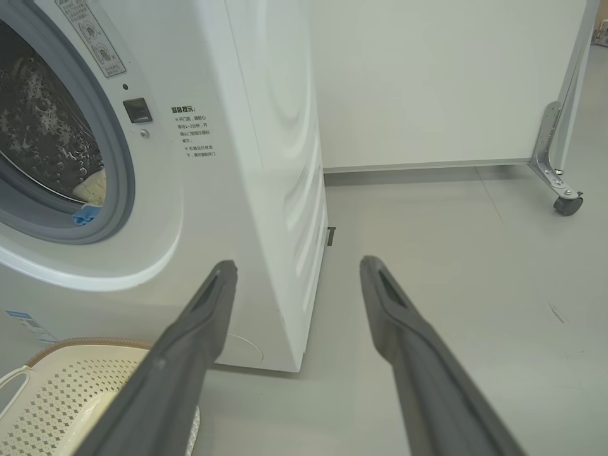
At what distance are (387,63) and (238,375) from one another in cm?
76.7

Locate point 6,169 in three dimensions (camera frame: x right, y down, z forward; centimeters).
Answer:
(-45.8, -9.1, 46.3)

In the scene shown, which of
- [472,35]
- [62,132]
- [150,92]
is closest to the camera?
[150,92]

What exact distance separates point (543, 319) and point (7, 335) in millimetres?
1138

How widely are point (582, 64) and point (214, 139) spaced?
960 mm

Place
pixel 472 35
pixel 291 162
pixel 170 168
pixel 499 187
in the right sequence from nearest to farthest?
1. pixel 170 168
2. pixel 291 162
3. pixel 472 35
4. pixel 499 187

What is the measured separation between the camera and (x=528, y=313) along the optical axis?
58.6 cm

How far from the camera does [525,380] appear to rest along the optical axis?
49.5 centimetres

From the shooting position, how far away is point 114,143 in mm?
316

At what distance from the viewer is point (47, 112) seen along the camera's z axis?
21.04 inches

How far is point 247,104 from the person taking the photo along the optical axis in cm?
29.5

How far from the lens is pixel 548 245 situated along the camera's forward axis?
0.71 meters

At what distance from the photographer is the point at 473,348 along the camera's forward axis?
54.7 cm

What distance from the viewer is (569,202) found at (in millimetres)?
755

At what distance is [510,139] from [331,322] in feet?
2.32

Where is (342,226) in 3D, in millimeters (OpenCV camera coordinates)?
(105, -3, 851)

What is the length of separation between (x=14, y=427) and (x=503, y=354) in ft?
2.58

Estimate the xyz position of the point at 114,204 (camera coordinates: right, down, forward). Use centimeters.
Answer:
(-22.7, -2.7, 37.0)

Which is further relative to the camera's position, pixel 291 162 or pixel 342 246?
pixel 342 246

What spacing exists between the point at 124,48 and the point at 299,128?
28.0cm

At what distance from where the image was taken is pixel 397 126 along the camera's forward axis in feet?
2.80

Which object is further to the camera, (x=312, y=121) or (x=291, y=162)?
(x=312, y=121)
